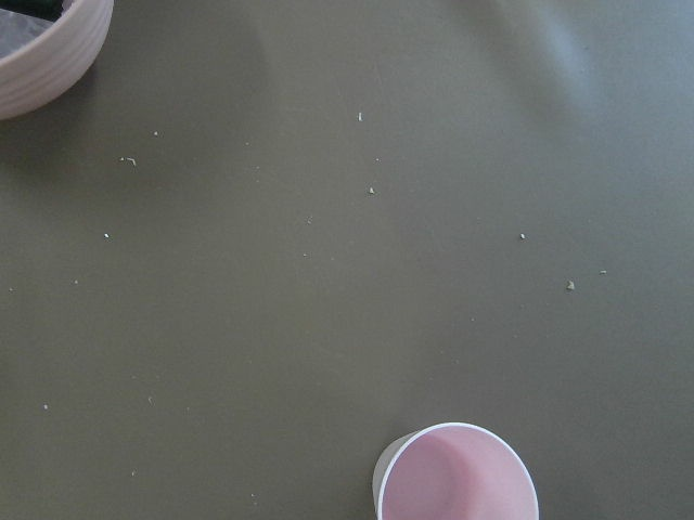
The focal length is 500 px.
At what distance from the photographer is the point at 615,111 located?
1.317 feet

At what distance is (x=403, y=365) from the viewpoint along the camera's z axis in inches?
12.93

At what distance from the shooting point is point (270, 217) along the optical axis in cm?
34.5

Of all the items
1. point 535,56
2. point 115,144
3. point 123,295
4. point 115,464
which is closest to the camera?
point 115,464

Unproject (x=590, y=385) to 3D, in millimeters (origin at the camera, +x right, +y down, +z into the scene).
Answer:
(163, 82, 339)

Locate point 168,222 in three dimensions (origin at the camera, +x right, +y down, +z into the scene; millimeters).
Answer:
(-119, -27, 336)

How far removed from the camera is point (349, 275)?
1.117 ft

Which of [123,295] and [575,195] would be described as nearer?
[123,295]

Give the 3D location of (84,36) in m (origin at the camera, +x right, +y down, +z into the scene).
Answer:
(-0.149, -0.128, 0.284)

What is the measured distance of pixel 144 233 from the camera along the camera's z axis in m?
0.332

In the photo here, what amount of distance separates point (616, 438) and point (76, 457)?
0.336 metres

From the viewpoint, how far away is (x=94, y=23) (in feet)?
0.947

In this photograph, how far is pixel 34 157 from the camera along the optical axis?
33.8 cm

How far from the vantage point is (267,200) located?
0.348m

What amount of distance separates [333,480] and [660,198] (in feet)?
1.039

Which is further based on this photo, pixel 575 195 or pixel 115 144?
pixel 575 195

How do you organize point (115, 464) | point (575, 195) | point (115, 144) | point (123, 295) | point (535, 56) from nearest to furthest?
point (115, 464)
point (123, 295)
point (115, 144)
point (575, 195)
point (535, 56)

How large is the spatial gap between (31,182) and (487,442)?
1.066 feet

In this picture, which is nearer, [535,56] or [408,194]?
[408,194]

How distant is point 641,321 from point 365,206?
211 millimetres

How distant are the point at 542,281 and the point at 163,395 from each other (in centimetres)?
26.3

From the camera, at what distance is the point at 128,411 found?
11.89 inches

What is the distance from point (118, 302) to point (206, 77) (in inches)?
6.84
